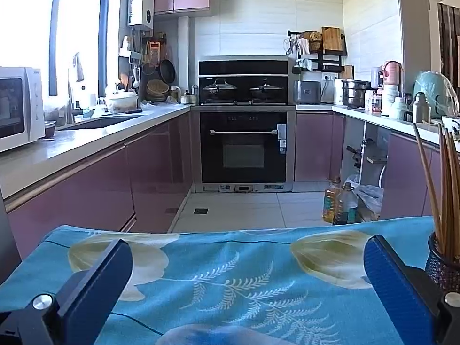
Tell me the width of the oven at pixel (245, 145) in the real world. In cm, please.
82.7 cm
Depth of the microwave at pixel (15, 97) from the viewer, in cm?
63.1 cm
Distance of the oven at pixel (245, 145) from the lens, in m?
2.496 m
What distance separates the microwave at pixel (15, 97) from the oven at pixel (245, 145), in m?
1.980 m
